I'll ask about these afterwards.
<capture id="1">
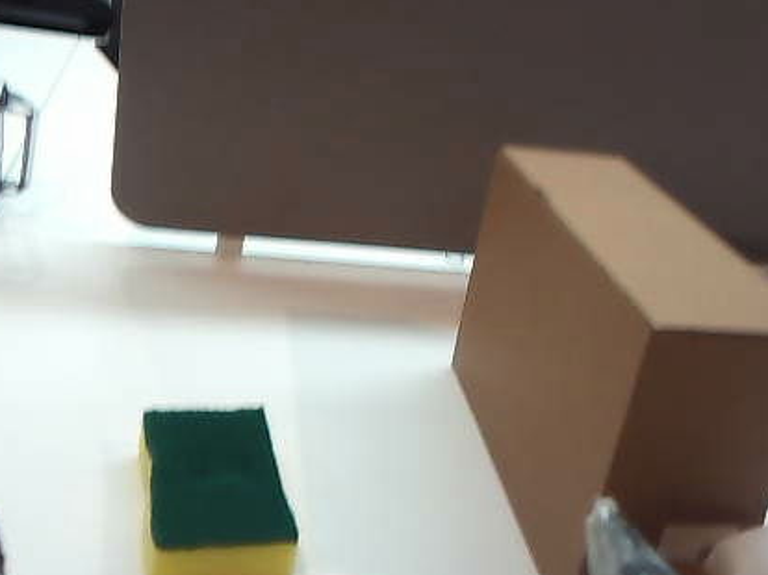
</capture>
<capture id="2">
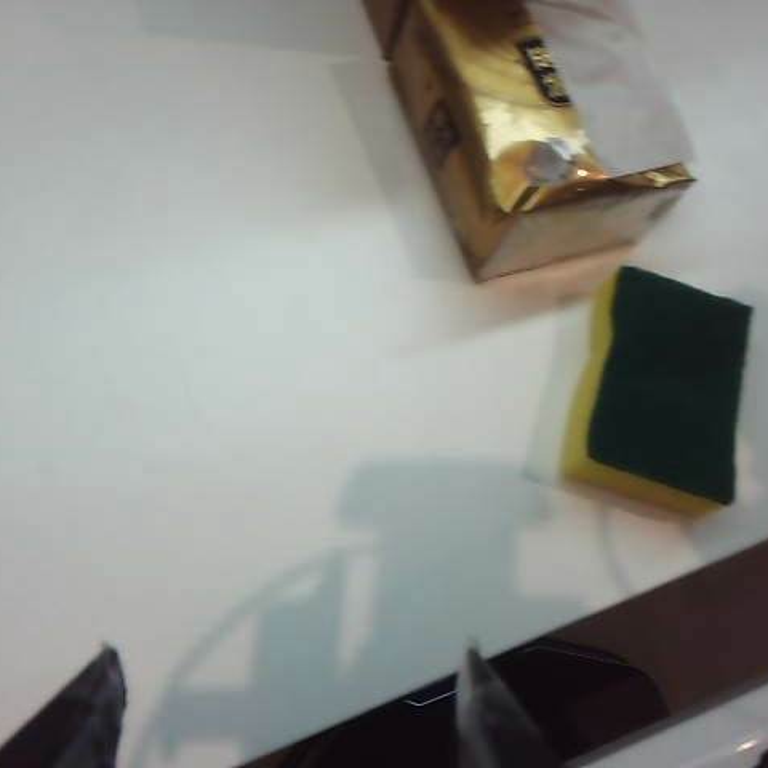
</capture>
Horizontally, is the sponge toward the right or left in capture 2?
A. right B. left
A
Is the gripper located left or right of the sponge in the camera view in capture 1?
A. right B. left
A
